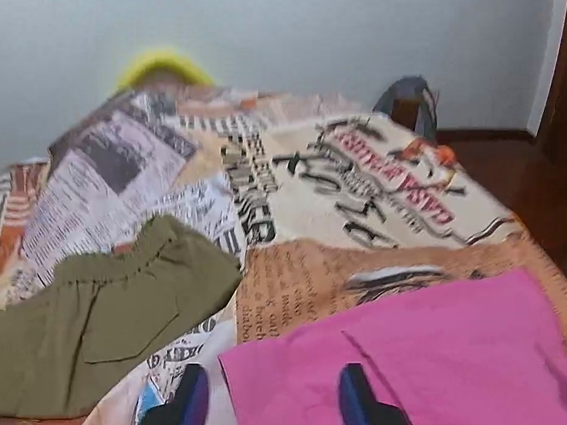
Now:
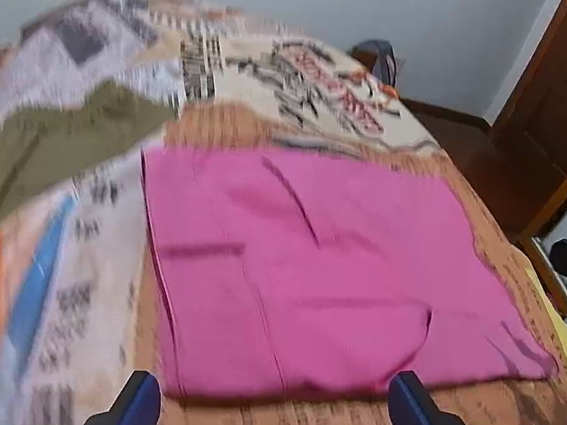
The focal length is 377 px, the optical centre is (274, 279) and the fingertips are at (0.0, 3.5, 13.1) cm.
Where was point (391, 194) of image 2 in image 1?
[480, 322]
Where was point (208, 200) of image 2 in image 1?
[302, 412]
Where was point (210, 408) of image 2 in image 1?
out of view
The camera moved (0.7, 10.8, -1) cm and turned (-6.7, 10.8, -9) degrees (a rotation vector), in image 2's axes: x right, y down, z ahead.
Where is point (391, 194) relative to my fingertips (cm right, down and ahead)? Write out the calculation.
In image 1: (480, 322)
Lens distortion: too large to triangulate
Depth: about 34.2 cm
Right of the camera: about 11.2 cm
Down from the camera: about -8.1 cm
Offset = (right, down, depth) - fingertips = (11.2, -8.1, 34.2) - (0.0, 3.5, 13.1) = (11.2, -11.6, 21.1) cm
Between the fingers? no
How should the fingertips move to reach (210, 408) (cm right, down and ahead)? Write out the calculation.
In image 1: out of view, so can't triangulate
Depth: about 16.2 cm
Right of the camera: about -2.9 cm
Down from the camera: about 5.8 cm
Offset = (right, down, depth) - fingertips = (-2.9, 5.8, 16.2) - (0.0, 3.5, 13.1) = (-2.9, 2.3, 3.1) cm
Between the fingers? no
